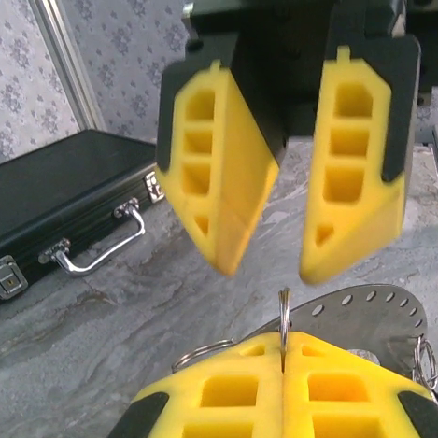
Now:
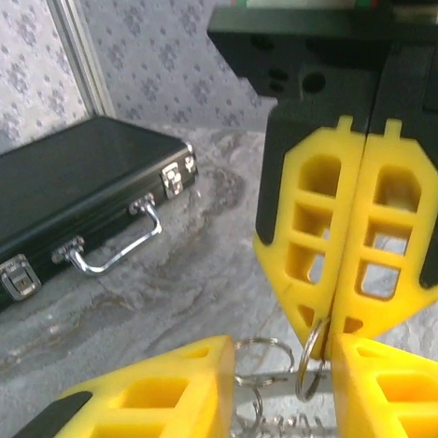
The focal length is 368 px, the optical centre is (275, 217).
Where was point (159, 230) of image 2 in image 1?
[142, 231]
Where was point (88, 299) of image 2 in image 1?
[73, 297]
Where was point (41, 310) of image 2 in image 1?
[28, 308]
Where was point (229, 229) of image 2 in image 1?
hidden
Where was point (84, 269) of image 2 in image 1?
[70, 269]
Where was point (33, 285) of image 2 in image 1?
[19, 284]
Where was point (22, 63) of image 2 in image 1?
[16, 85]
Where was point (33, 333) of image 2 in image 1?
[19, 330]
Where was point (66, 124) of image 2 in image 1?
[58, 140]
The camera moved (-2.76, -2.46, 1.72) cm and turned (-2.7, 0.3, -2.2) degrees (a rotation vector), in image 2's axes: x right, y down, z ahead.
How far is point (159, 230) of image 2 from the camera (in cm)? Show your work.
In image 1: (142, 231)
Lens distortion: small
Corrected for the turn = (142, 231) rotated by (2.7, -0.3, 2.2) degrees = (140, 209)
Disparity in y = 209 - 230 = -21 px
Pixels from centre = 209 - 217 = -8 px
Depth = (focal length * move down - pixels from centre * move ahead) / disparity = (368 * (-2.46) - (-8) * 1.72) / (-21) = (-905.28 - (-13.76)) / (-21) = -891.52 / (-21) = 42.5 cm
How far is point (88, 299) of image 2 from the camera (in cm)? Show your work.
In image 1: (73, 297)
Lens distortion: small
Corrected for the turn = (73, 297) rotated by (2.7, -0.3, 2.2) degrees = (70, 271)
Disparity in y = 271 - 299 = -28 px
Pixels from centre = 271 - 217 = 54 px
Depth = (focal length * move down - pixels from centre * move ahead) / disparity = (368 * (-2.46) - 54 * 1.72) / (-28) = (-905.28 - 92.88) / (-28) = -998.16 / (-28) = 35.6 cm
